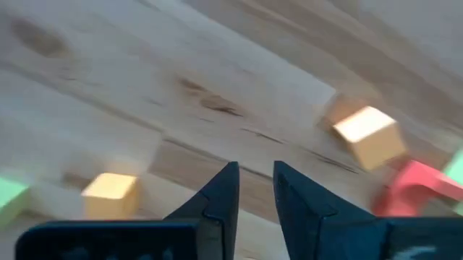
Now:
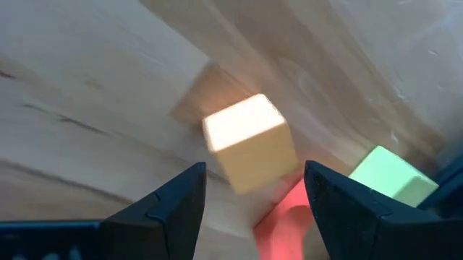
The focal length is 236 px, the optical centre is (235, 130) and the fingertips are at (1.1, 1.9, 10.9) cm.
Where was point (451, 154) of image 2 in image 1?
out of view
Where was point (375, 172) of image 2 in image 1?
out of view
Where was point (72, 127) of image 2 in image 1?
[263, 139]
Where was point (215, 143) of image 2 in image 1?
[349, 137]
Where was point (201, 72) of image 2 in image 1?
[332, 99]
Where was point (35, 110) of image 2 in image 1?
[246, 131]
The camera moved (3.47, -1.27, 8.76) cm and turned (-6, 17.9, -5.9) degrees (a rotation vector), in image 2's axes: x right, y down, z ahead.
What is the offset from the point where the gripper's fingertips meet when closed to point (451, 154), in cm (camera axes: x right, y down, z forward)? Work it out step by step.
Same point in image 1: out of view, so can't triangulate
Estimated depth ≈ 18.2 cm
Right of the camera ≈ 16.9 cm
Down from the camera ≈ 1.9 cm
Offset = (right, down, depth) - fingertips = (16.9, 1.9, 18.2) - (1.1, 1.9, 10.9) = (15.8, 0.0, 7.3) cm
Would the fingertips close on that exact spot? no
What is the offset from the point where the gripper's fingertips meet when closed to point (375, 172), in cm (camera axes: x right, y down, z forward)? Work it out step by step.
Same point in image 1: out of view, so can't triangulate
Estimated depth ≈ 15.4 cm
Right of the camera = (x - centre x) · depth / focal length = (375 - 235) · 15.4 / 236 = 9.1 cm
Down from the camera = (y - centre y) · depth / focal length = (172 - 130) · 15.4 / 236 = 2.7 cm
Offset = (right, down, depth) - fingertips = (9.1, 2.7, 15.4) - (1.1, 1.9, 10.9) = (8.0, 0.8, 4.5) cm
Would the fingertips close on that exact spot? no
